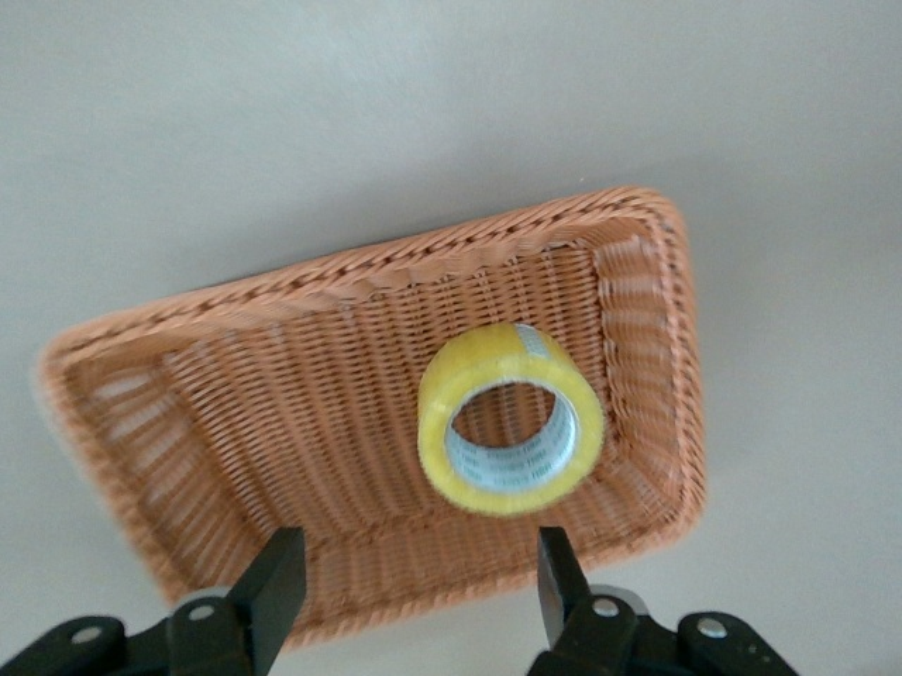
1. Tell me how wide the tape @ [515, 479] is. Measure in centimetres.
About 11.0 cm, judging by the image.
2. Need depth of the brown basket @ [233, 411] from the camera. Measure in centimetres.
Roughly 35.4 cm.
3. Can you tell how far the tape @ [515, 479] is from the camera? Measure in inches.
13.9 in.
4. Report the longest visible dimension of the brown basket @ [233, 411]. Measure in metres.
Roughly 0.344 m at its longest.
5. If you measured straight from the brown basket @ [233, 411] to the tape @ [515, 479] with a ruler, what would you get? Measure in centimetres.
Best guess: 18.8 cm.
